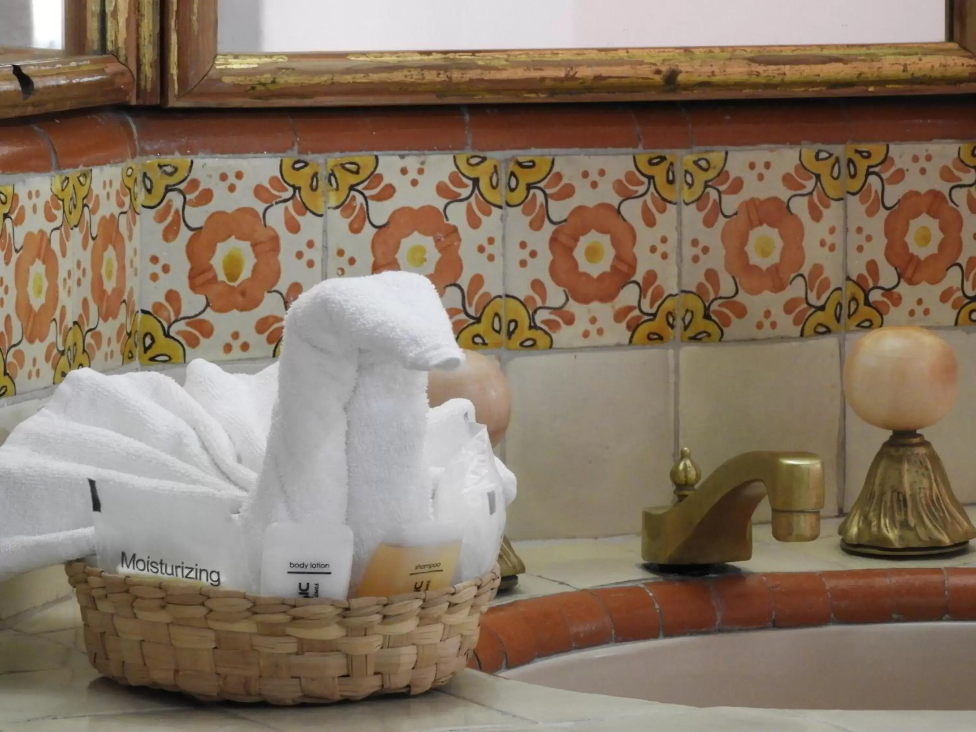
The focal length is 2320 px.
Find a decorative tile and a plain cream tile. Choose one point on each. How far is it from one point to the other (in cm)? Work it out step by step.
Decorative tile: pixel (105, 274), depth ≈ 133.5 cm
Plain cream tile: pixel (588, 440), depth ≈ 147.1 cm
Difference in the image plane ≈ 30.0 cm
Depth difference = 147.1 − 133.5 = 13.6 cm
Total distance = √(difference in the image plane² + depth difference²) = √(30.0² + 13.6²) = 32.9 cm
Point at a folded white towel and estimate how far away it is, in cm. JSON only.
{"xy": [339, 427], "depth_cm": 112.0}
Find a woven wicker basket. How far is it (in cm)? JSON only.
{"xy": [273, 637], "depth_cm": 111.0}
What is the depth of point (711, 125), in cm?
146.3
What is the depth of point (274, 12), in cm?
138.0
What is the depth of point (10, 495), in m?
1.163
